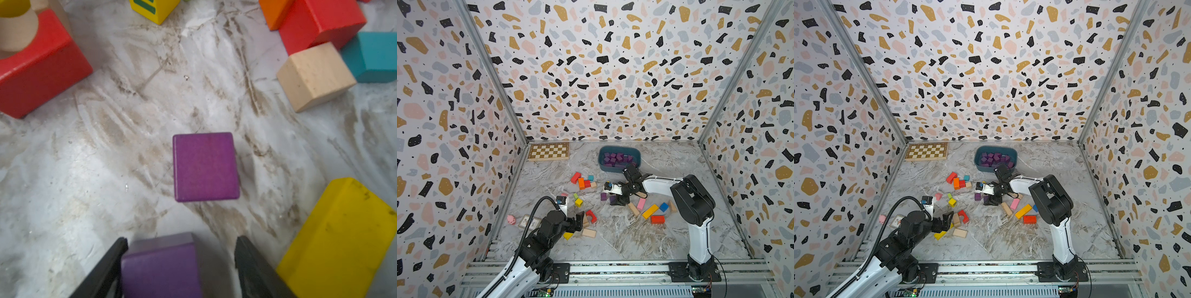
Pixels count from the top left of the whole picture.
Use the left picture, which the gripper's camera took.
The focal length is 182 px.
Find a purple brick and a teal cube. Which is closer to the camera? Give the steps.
Purple brick: pixel (163, 274), depth ≈ 7.2 cm
Teal cube: pixel (379, 56), depth ≈ 11.6 cm
Comparison: 7.2 < 11.6
Closer: purple brick
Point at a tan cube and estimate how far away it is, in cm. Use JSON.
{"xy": [317, 75], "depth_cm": 10.6}
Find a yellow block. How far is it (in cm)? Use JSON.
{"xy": [340, 240], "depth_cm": 8.8}
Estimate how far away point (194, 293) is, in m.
0.071
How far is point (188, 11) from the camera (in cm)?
14.3
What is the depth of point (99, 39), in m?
0.136
